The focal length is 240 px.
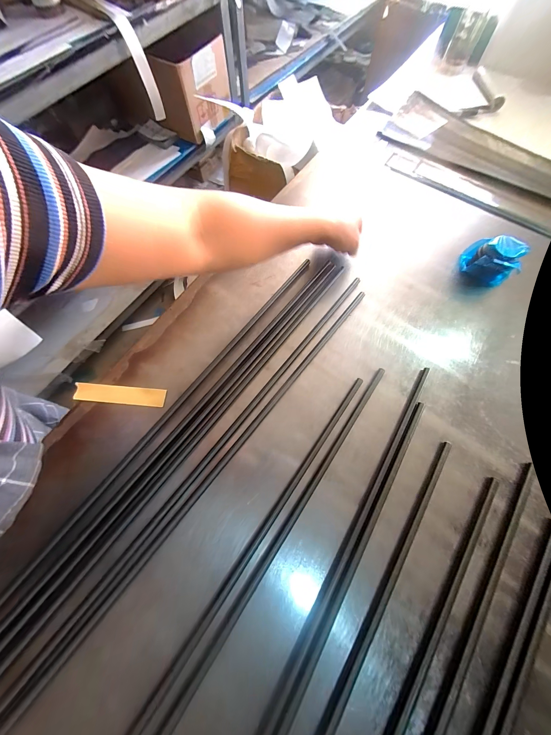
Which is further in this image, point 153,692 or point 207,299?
point 207,299

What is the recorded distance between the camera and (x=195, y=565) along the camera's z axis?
1.028 feet

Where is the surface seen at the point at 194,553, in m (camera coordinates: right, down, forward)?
(-0.107, 0.247, 0.319)

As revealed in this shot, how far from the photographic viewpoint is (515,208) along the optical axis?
0.51 m

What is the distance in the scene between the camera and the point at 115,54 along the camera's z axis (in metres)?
0.80

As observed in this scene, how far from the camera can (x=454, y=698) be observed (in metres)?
0.26

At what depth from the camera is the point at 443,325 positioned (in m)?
0.42

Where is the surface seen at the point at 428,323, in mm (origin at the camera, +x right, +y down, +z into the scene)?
(269, -78, 423)

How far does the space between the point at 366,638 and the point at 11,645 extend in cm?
40.8

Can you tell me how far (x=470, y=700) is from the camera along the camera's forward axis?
258mm

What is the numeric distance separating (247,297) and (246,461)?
279mm

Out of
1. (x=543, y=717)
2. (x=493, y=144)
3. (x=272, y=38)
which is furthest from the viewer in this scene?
(x=272, y=38)

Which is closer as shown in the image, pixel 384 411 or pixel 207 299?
pixel 384 411

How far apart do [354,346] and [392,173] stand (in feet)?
1.56

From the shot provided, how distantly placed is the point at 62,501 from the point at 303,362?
1.337ft

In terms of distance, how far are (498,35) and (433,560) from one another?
127.6 cm

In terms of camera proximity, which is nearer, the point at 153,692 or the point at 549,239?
the point at 153,692

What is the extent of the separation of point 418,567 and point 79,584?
41.9 centimetres

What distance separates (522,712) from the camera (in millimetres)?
254

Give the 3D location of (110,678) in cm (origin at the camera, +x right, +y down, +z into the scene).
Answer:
(-18.9, 35.6, 27.6)

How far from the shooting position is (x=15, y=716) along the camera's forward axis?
0.849 ft

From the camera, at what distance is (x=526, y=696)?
257 mm

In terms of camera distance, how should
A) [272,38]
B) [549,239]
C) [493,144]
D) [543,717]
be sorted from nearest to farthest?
[543,717], [549,239], [493,144], [272,38]
